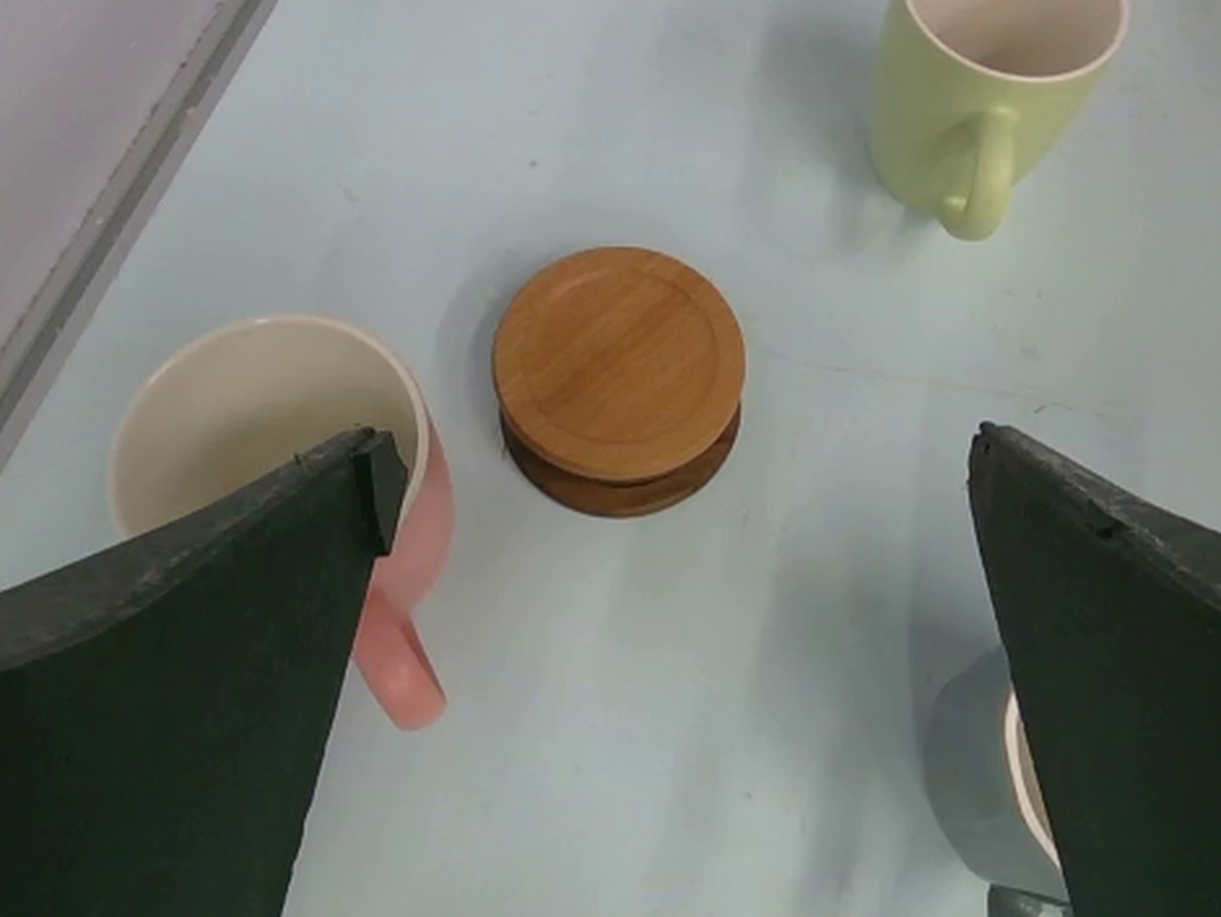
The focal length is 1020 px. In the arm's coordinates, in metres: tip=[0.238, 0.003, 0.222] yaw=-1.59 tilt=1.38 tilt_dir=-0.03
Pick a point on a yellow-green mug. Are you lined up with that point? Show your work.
Yellow-green mug: pixel (1009, 6)
Going straight down, the gripper lands at: (656, 698)
Gap right in the image ≈ 0.134 m
Gap up in the image ≈ 0.248 m
Image right, in the arm's axes = (cos(yaw), sin(yaw)) = (cos(-1.59), sin(-1.59)) = (-0.019, -1.000)
Image up, in the arm's axes = (-sin(yaw), cos(yaw)) = (1.000, -0.019)
Move = gap right * image right + gap up * image up = 0.134 * (-0.019, -1.000) + 0.248 * (1.000, -0.019) = (0.245, -0.139) m
New position = tip + move = (0.238, 0.003) + (0.245, -0.139) = (0.483, -0.136) m
Distance to move = sqrt(0.245^2 + (-0.139)^2) = 0.282 m
Lined up (within 0.02 m)? 0.282 >= 0.02, so no
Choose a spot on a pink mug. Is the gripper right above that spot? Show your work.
Pink mug: pixel (266, 388)
Going straight down, the gripper lands at: (656, 698)
Gap right in the image ≈ -0.116 m
Gap up in the image ≈ 0.074 m
Image right, in the arm's axes = (cos(yaw), sin(yaw)) = (cos(-1.59), sin(-1.59)) = (-0.019, -1.000)
Image up, in the arm's axes = (-sin(yaw), cos(yaw)) = (1.000, -0.019)
Move = gap right * image right + gap up * image up = -0.116 * (-0.019, -1.000) + 0.074 * (1.000, -0.019) = (0.076, 0.115) m
New position = tip + move = (0.238, 0.003) + (0.076, 0.115) = (0.314, 0.118) m
Distance to move = sqrt(0.076^2 + 0.115^2) = 0.138 m
Lined up (within 0.02 m)? 0.138 >= 0.02, so no
